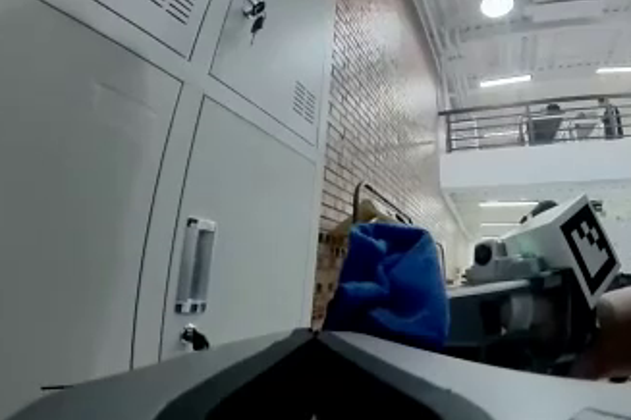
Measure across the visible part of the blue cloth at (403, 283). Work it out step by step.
Physical size ~ 5.5 cm
Endpoints: (340, 271), (446, 292)
Apparent size = sqrt((446 - 340)**2 + (292 - 271)**2) = 108 px
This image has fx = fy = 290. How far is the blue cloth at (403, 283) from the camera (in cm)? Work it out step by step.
Depth = focal length * physical size / apparent size = 290 * 5.5 / 108 = 14.8 cm
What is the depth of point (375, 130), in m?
2.15
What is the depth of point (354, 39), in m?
1.94
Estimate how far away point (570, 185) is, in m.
3.68
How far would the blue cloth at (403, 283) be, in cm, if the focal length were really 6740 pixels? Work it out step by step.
Depth = focal length * physical size / apparent size = 6740 * 5.5 / 108 = 343.2 cm
